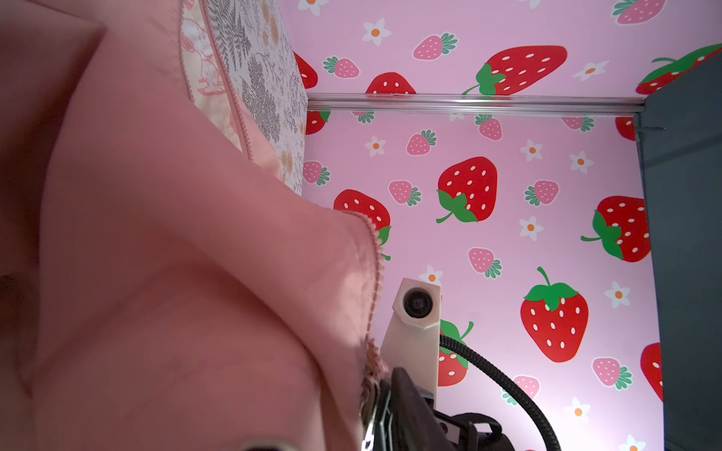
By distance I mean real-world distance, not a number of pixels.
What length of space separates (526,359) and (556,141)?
1.877ft

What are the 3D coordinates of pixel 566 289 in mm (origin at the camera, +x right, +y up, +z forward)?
(570, -129, 663)

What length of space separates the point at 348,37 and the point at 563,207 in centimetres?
69.5

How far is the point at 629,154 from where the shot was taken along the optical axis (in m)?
0.701

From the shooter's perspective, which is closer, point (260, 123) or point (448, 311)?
point (260, 123)

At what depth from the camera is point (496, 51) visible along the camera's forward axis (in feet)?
1.915

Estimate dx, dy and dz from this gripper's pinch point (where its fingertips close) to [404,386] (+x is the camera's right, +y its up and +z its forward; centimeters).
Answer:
(1.8, 0.5, -1.2)

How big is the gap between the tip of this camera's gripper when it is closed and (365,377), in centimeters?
0.9

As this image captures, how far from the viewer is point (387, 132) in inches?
29.83

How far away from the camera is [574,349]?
2.117 feet

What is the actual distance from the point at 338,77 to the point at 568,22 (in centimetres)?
50.5

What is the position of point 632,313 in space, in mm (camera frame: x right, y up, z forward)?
(722, -182, 645)

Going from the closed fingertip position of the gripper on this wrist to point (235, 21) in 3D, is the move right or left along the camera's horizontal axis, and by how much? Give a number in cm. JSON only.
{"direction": "left", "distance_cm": 14.6}

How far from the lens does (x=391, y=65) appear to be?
639 mm

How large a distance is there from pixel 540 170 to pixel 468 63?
0.346m

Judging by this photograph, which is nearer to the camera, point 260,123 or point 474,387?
point 260,123

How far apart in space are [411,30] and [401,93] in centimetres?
19.1

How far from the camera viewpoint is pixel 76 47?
0.377 feet

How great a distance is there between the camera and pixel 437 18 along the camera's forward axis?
1.698 feet

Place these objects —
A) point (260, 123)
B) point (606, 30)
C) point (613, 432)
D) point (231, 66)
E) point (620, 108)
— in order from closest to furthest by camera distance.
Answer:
point (231, 66) < point (260, 123) < point (606, 30) < point (613, 432) < point (620, 108)

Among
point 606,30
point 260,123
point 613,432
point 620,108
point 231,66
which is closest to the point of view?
point 231,66

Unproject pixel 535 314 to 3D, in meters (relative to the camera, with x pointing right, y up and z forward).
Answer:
(0.486, -0.190, 0.661)

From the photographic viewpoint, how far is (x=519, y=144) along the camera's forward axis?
72.5cm

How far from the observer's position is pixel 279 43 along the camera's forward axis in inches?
18.71

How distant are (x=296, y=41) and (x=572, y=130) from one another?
0.786m

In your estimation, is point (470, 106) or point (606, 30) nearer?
point (606, 30)

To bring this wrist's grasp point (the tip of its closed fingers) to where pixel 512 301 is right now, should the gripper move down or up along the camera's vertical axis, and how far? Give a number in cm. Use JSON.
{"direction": "down", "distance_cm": 11.0}
